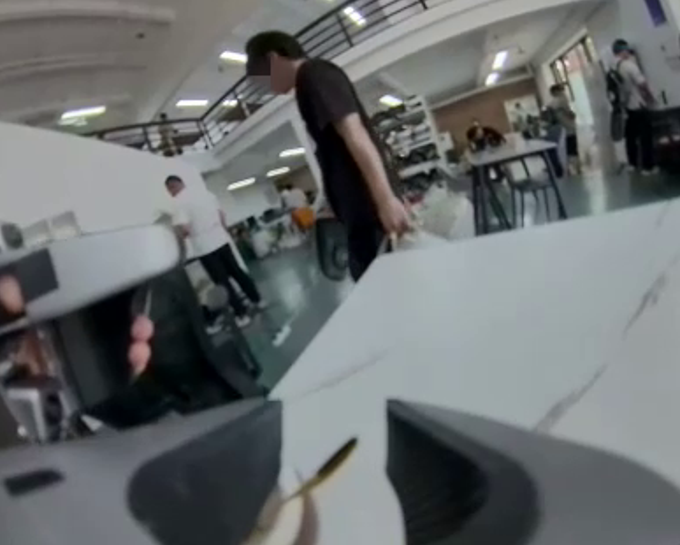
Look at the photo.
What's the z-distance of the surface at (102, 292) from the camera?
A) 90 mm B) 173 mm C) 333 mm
A
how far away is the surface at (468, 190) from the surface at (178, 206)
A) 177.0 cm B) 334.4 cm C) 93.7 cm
B
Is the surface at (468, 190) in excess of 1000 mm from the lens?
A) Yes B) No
A
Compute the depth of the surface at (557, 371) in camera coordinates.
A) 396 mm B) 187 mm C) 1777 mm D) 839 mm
B
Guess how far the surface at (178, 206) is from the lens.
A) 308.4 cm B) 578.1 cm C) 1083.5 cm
A
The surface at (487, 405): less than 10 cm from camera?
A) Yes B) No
B
